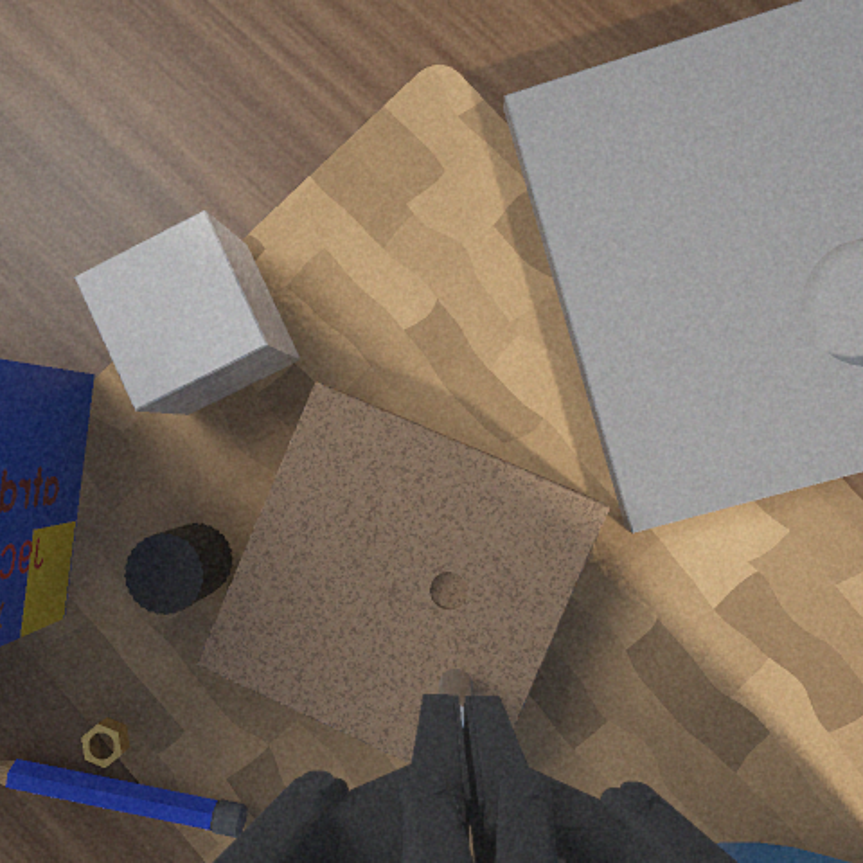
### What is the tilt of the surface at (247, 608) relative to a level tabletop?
0°.

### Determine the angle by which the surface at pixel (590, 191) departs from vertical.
90°.

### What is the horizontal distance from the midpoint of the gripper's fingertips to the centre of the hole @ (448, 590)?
0.008m.

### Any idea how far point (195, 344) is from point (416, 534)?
0.083m.

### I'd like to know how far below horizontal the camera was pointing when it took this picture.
87°.

